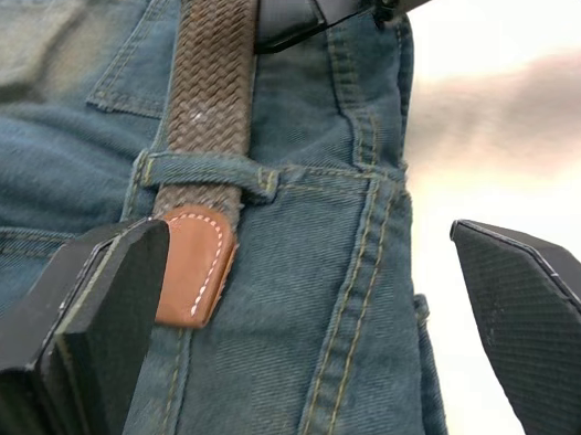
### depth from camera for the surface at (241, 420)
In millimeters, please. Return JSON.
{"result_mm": 125}

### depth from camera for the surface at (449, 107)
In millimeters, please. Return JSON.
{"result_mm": 244}

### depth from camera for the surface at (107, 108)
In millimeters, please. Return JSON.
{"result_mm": 208}

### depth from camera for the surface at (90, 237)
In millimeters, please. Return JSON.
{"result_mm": 78}

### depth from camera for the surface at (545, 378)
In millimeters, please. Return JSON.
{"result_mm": 69}

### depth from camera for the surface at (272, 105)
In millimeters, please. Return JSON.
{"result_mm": 203}

